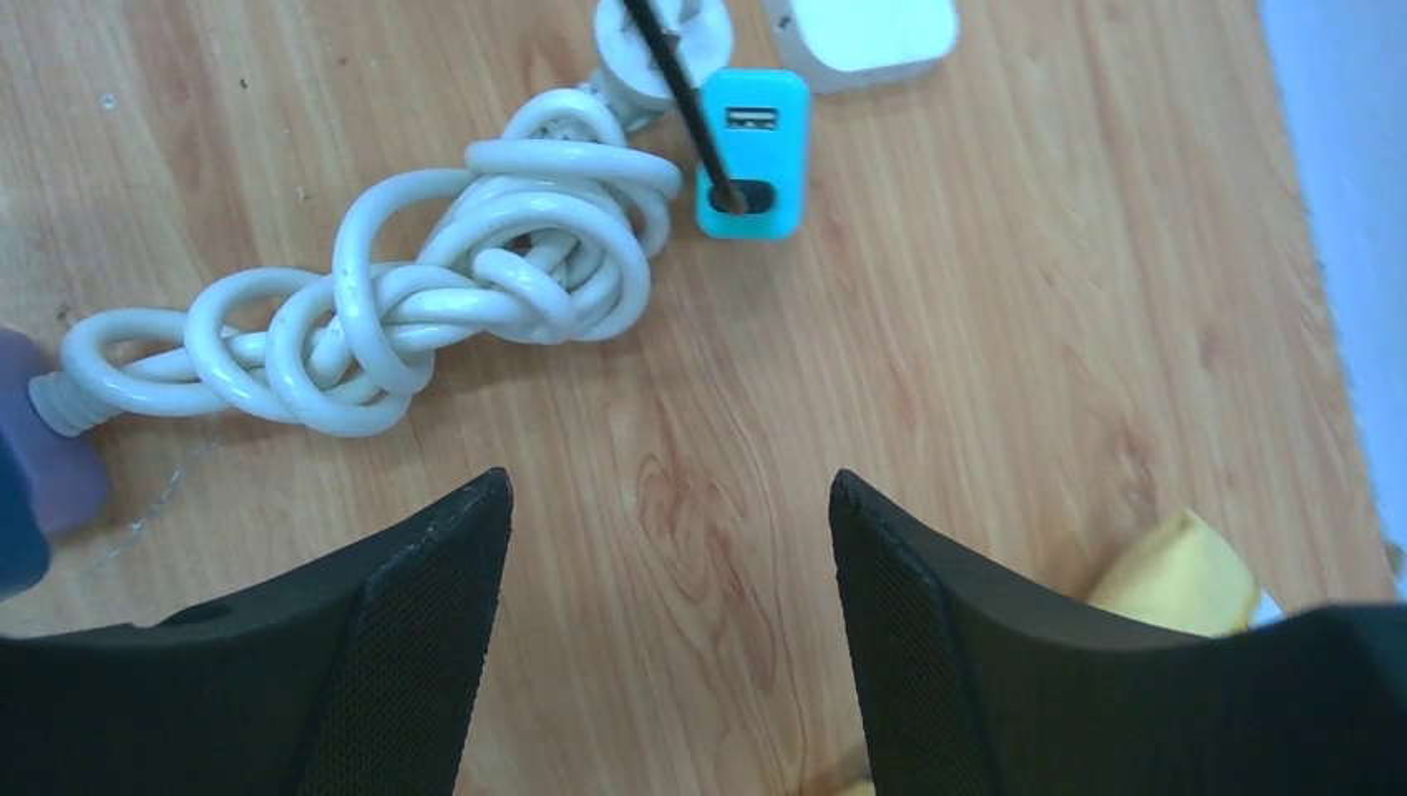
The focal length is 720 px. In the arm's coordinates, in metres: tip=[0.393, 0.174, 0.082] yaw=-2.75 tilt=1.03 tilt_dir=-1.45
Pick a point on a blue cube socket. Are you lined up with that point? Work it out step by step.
Blue cube socket: pixel (754, 100)
Spot straight below the gripper: (589, 482)
Gap right in the picture ≈ 0.022 m
Gap up in the picture ≈ 0.090 m
Picture right, in the arm's axes = (cos(yaw), sin(yaw)) = (cos(-2.75), sin(-2.75)) = (-0.924, -0.382)
Picture up, in the arm's axes = (-sin(yaw), cos(yaw)) = (0.382, -0.924)
Move = gap right × picture right + gap up × picture up = 0.022 × (-0.924, -0.382) + 0.090 × (0.382, -0.924) = (0.014, -0.092) m
Target = tip + move = (0.393, 0.174) + (0.014, -0.092) = (0.407, 0.082) m
Length of the move = √(0.014² + (-0.092)²) = 0.093 m
Lined up (within 0.02 m)? 0.093 ≥ 0.02, so no
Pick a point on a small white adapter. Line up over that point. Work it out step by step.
Small white adapter: pixel (856, 45)
Spot straight below the gripper: (589, 482)
Gap right in the picture ≈ 0.080 m
Gap up in the picture ≈ 0.140 m
Picture right, in the arm's axes = (cos(yaw), sin(yaw)) = (cos(-2.75), sin(-2.75)) = (-0.924, -0.382)
Picture up, in the arm's axes = (-sin(yaw), cos(yaw)) = (0.382, -0.924)
Move = gap right × picture right + gap up × picture up = 0.080 × (-0.924, -0.382) + 0.140 × (0.382, -0.924) = (-0.020, -0.160) m
Target = tip + move = (0.393, 0.174) + (-0.020, -0.160) = (0.373, 0.014) m
Length of the move = √((-0.020)² + (-0.160)²) = 0.161 m
Lined up before moving (within 0.02 m)? 0.161 ≥ 0.02, so no
